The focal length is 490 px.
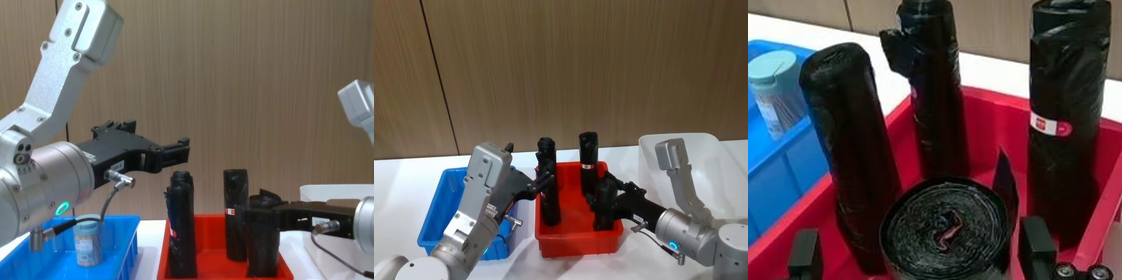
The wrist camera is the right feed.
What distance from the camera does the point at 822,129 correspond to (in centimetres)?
27.3

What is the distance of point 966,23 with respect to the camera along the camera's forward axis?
555 millimetres

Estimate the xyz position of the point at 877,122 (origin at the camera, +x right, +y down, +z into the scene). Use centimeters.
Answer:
(-3.4, -1.0, 28.2)

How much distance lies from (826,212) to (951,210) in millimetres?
176

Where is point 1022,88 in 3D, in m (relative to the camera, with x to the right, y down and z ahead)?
(0.092, -0.055, 0.514)

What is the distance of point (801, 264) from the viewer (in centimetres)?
14.9

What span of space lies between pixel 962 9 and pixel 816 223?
0.321 metres

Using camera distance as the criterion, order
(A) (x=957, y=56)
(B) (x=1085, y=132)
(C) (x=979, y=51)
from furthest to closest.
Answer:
(C) (x=979, y=51), (A) (x=957, y=56), (B) (x=1085, y=132)

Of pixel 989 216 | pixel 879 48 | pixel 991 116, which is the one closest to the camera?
pixel 989 216

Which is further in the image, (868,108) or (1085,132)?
(1085,132)

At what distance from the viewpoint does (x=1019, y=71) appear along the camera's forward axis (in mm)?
537

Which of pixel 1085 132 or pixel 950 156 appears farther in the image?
pixel 950 156

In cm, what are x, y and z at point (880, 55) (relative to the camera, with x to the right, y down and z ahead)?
(-6.8, -10.7, 60.2)

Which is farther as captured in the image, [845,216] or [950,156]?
[950,156]

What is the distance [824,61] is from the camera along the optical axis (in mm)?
263

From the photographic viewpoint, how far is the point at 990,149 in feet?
1.334

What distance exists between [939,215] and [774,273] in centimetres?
17.0

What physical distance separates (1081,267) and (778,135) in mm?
310

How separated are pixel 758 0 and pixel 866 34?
21.2 centimetres

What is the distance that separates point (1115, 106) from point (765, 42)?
0.361 meters

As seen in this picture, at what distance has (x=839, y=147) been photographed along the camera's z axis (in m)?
0.277

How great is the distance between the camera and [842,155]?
0.280 metres

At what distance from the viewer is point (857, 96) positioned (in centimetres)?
26.5
